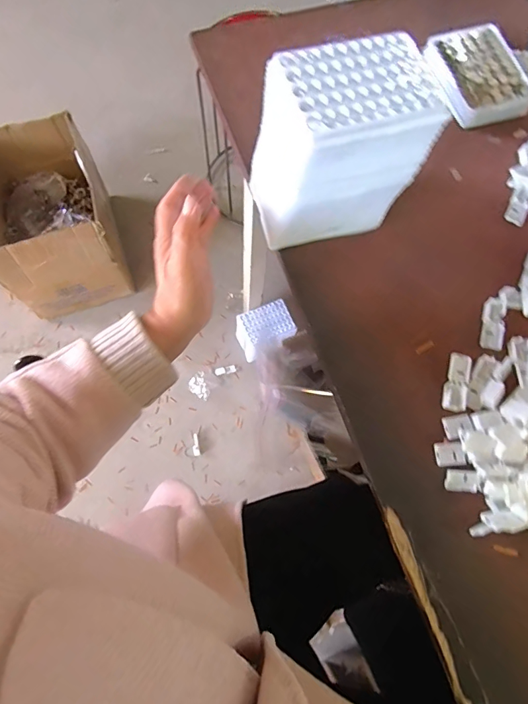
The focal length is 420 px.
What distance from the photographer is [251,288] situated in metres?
1.004

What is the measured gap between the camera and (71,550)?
236mm

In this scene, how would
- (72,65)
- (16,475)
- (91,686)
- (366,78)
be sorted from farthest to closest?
(72,65)
(366,78)
(16,475)
(91,686)

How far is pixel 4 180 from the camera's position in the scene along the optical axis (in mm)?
1143

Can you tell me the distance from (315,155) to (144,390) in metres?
0.255

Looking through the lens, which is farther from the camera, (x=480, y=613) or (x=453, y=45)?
(x=453, y=45)

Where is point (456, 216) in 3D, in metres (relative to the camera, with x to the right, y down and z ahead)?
(0.226, -0.160, 0.494)

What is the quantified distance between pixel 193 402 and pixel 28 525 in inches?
35.67

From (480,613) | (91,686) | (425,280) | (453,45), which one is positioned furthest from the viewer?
(453,45)

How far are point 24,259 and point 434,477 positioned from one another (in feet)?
3.159

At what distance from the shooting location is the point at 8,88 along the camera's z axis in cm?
150.8

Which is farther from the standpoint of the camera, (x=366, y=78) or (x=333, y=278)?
(x=333, y=278)

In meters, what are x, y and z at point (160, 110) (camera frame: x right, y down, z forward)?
(-0.345, -0.806, 1.402)

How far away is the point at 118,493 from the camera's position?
106.1 centimetres

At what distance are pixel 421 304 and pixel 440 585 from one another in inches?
10.81

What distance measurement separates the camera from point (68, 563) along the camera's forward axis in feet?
0.753

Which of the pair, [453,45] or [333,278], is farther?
[453,45]

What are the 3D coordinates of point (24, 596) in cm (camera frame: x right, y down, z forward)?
(-11.6, 11.9, 20.4)

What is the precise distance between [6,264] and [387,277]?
88.2 centimetres

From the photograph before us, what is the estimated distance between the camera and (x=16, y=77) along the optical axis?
1.498 meters

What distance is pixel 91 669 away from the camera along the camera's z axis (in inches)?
7.51

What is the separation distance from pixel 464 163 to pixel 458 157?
0.035ft

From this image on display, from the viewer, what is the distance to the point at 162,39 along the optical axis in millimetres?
1832
